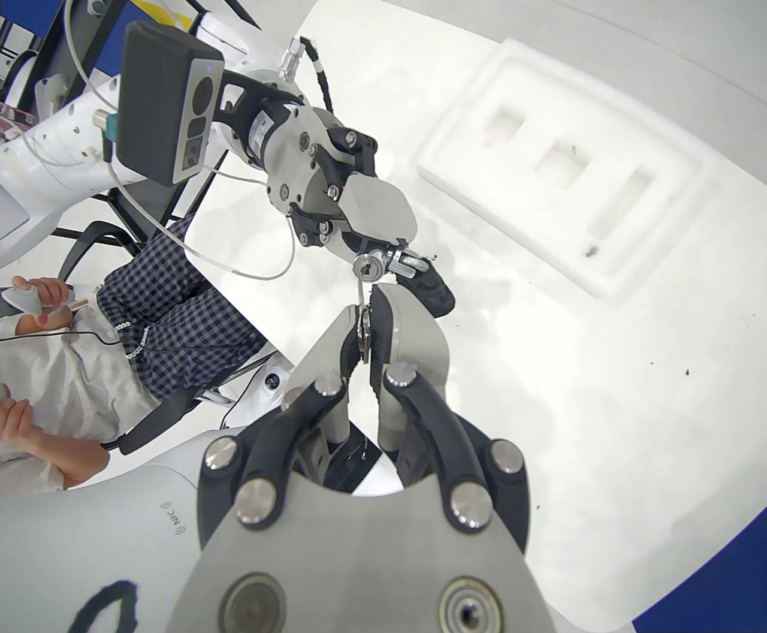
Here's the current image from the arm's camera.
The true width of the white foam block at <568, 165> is 21.9 cm.
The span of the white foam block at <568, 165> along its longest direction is 31.6 cm.
